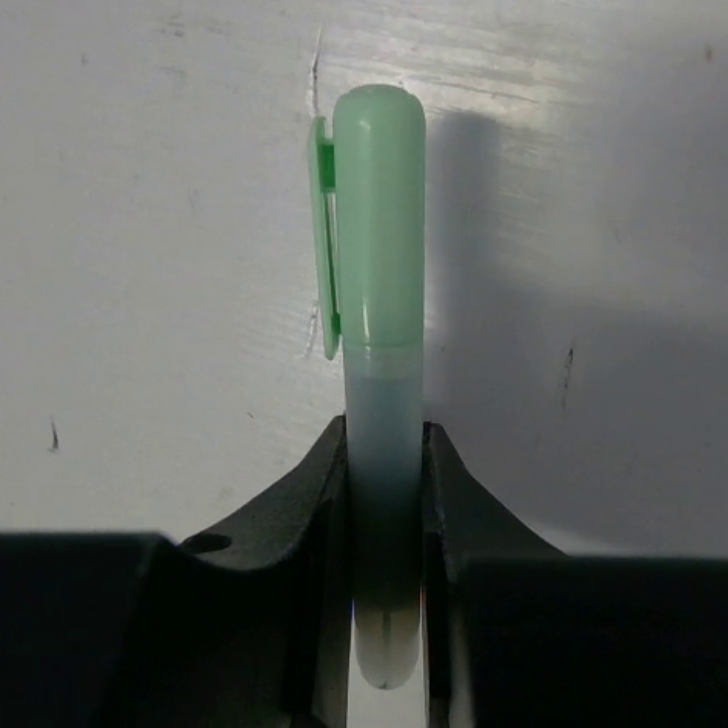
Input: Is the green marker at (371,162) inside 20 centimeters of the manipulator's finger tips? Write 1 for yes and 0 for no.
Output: 1
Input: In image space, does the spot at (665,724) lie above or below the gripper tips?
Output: below
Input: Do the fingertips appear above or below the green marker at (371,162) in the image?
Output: below
